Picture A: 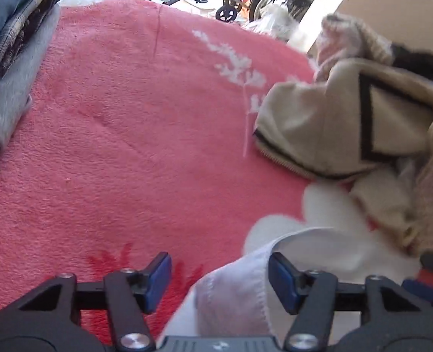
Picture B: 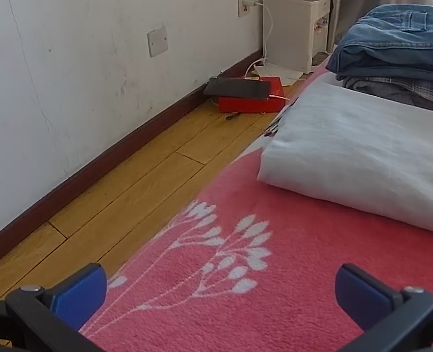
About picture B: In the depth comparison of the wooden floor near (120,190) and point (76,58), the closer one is point (76,58).
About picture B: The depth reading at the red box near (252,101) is 1362 millimeters.
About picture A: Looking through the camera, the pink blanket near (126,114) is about 252 millimeters away.
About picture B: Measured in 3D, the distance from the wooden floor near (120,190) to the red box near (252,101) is 595 millimeters.
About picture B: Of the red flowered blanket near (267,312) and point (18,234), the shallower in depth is the red flowered blanket near (267,312).
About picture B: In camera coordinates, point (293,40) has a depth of 1547 millimeters.
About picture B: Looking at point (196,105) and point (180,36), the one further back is point (196,105).
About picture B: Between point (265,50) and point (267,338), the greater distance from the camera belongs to point (265,50).
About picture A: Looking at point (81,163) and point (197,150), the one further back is point (197,150).
